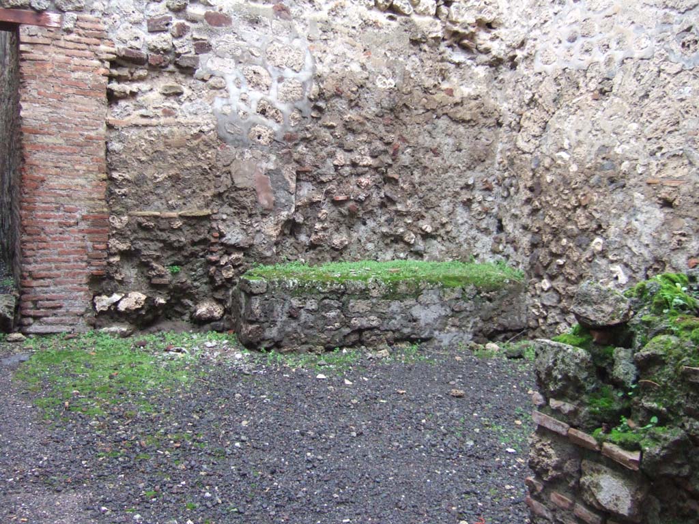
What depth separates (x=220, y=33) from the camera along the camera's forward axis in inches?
206

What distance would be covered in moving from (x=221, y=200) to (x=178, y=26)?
1518 mm

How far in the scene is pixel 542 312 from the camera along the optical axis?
533 cm

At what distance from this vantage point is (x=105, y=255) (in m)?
4.94

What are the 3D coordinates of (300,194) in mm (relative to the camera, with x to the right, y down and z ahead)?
(-461, -635, 5637)

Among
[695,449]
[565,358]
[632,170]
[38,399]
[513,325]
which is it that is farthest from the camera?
[513,325]

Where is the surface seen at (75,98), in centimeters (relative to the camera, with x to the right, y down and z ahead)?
(-218, -130, 476)

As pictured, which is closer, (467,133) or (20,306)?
(20,306)

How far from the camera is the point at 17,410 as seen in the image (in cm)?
360

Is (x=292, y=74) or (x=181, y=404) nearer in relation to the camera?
(x=181, y=404)

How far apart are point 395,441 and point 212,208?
2.73 m

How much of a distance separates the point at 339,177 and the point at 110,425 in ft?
10.4

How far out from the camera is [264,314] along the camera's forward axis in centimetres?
476

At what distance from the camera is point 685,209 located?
4160mm

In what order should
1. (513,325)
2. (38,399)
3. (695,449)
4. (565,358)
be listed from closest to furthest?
(695,449) → (565,358) → (38,399) → (513,325)

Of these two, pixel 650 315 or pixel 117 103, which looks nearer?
pixel 650 315

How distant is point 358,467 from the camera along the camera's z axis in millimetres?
3250

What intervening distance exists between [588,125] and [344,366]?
2805 mm

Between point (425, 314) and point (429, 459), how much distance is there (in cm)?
189

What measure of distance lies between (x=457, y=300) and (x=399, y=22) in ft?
9.22

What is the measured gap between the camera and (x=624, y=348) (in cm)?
236

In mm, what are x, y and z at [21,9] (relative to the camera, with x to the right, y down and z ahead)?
(-2542, -1955, 4625)

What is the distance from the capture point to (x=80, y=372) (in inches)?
164
